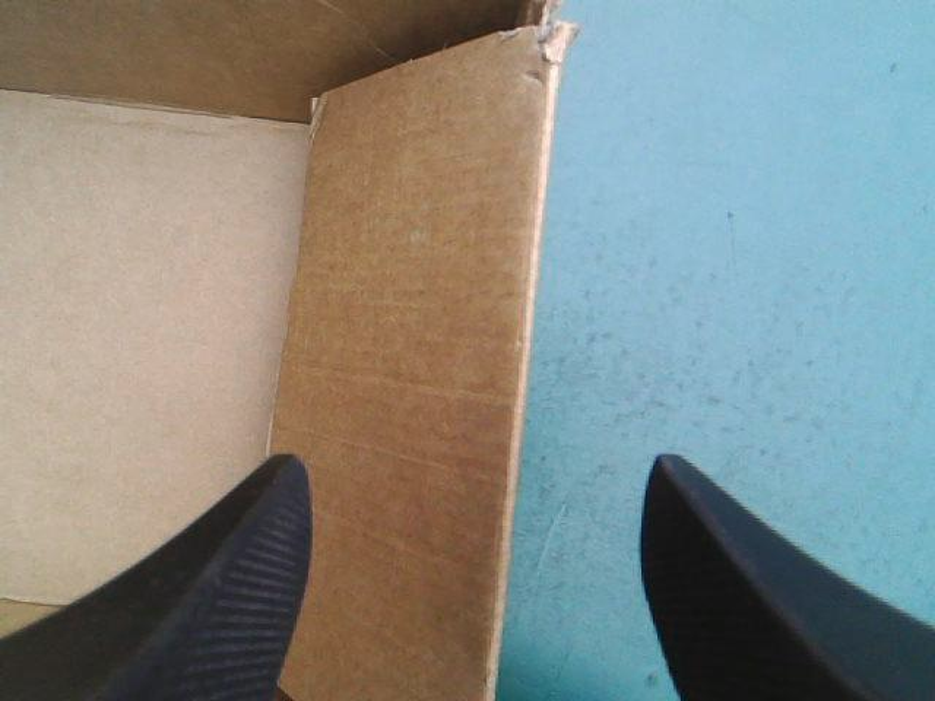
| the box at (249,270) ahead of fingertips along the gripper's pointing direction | 14.8 cm |
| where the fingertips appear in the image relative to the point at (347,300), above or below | below |
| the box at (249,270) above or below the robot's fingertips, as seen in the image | above |
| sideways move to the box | left by 8.1 cm |
